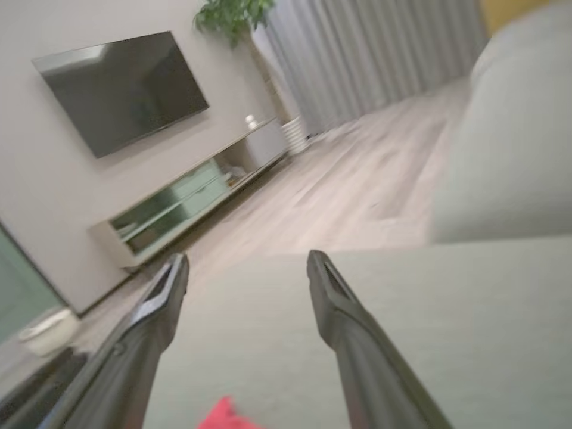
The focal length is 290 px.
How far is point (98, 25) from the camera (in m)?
2.178
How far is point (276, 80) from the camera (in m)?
3.515
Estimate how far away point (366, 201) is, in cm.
137.7
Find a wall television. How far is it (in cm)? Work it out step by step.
Location: (125, 90)
Edge pixels: (102, 44), (145, 137)
Span in pixels = √((145 - 102)² + (137 - 44)²) = 102 px
True span ≈ 72.0 cm
Depth = focal length × true span / span in pixels = 290 × 72.0 / 102 = 204.7 cm
